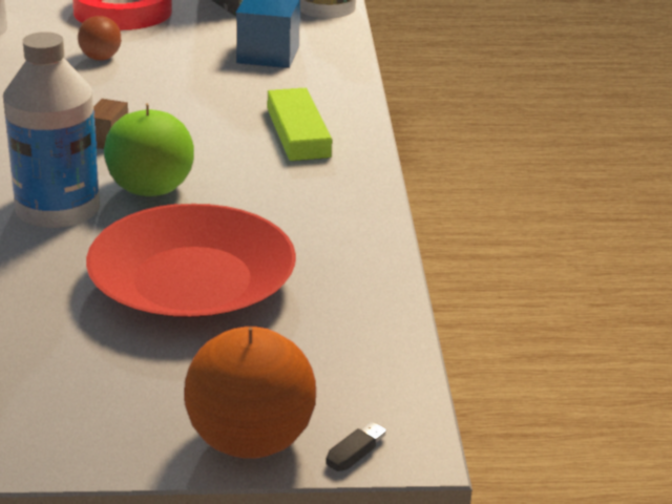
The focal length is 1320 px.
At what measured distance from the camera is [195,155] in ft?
3.715

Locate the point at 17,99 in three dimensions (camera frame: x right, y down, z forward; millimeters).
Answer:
(-237, -113, 976)

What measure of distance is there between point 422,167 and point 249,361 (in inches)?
69.39

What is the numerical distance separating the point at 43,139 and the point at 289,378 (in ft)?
1.070

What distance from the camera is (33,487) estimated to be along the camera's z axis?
77.6cm

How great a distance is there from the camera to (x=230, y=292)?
0.950 metres

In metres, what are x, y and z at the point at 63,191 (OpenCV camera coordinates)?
(-0.209, -0.046, 1.010)

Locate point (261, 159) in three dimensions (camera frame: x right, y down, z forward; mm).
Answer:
(-64, -80, 1132)

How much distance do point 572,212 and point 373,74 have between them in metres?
1.163

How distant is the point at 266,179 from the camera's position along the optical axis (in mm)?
1102

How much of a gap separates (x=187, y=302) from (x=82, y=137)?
0.534ft

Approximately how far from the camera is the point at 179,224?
3.308ft

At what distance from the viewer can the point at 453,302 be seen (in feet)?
6.955

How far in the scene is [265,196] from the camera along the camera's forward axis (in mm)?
1077

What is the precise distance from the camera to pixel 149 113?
104.8 centimetres

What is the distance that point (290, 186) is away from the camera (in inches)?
43.04
